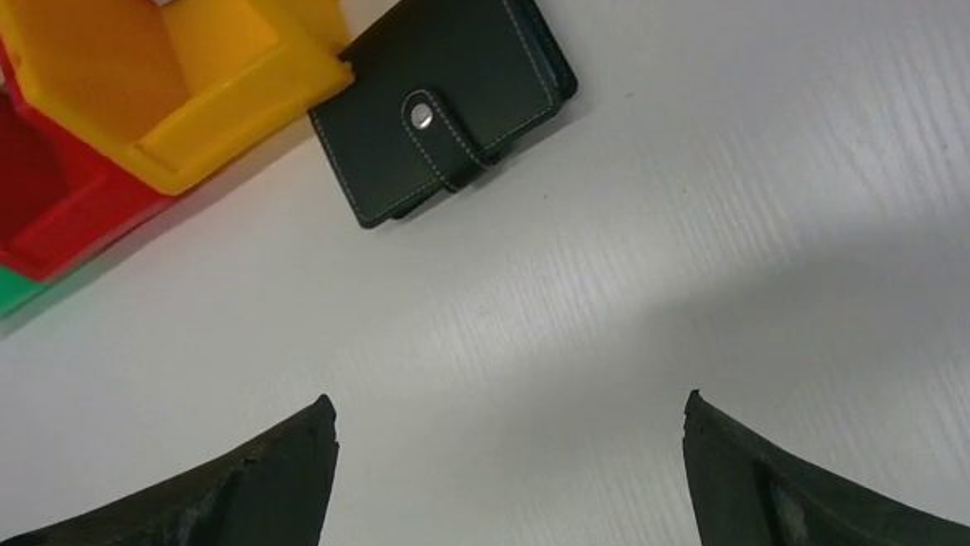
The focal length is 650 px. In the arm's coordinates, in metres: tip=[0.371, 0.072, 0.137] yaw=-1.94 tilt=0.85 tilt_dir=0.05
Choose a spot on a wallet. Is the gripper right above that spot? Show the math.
Wallet: pixel (461, 70)
Going straight down, the gripper lands at: (649, 347)
Gap right in the picture ≈ -0.068 m
Gap up in the picture ≈ 0.109 m
Picture right, in the arm's axes = (cos(yaw), sin(yaw)) = (cos(-1.94), sin(-1.94)) = (-0.361, -0.933)
Picture up, in the arm's axes = (-sin(yaw), cos(yaw)) = (0.933, -0.361)
Move = gap right · picture right + gap up · picture up = -0.068 · (-0.361, -0.933) + 0.109 · (0.933, -0.361) = (0.126, 0.024) m
Goal = tip + move = (0.371, 0.072) + (0.126, 0.024) = (0.497, 0.096) m
Distance to move = √(0.126² + 0.024²) = 0.128 m
Lined up (within 0.02 m)? 0.128 ≥ 0.02, so no
